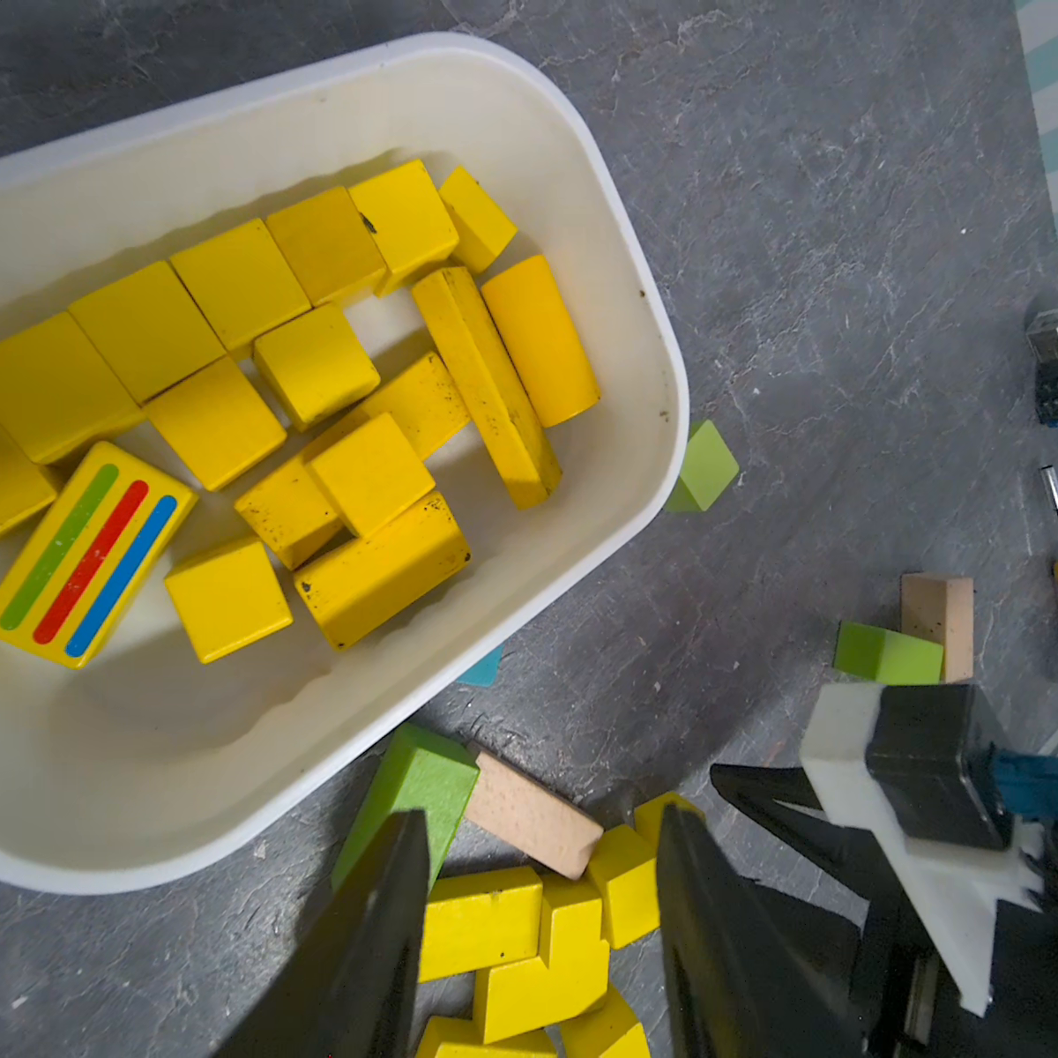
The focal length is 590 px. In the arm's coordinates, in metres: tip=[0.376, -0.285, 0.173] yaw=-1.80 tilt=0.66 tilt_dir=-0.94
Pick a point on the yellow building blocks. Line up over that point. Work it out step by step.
Yellow building blocks: pixel (233, 273)
Where the gripper would land: (400, 699)
Error right in the picture ≈ -0.045 m
Error up in the picture ≈ 0.123 m
Picture right, in the arm's axes = (cos(yaw), sin(yaw)) = (cos(-1.80), sin(-1.80)) = (-0.227, -0.974)
Picture up, in the arm's axes = (-sin(yaw), cos(yaw)) = (0.974, -0.227)
Move = error right * picture right + error up * picture up = -0.045 * (-0.227, -0.974) + 0.123 * (0.974, -0.227) = (0.130, 0.016) m
New position = tip + move = (0.376, -0.285) + (0.130, 0.016) = (0.506, -0.269) m
Length of the move = sqrt(0.130^2 + 0.016^2) = 0.131 m
Lined up to begin with (within 0.02 m)? 0.131 >= 0.02, so no
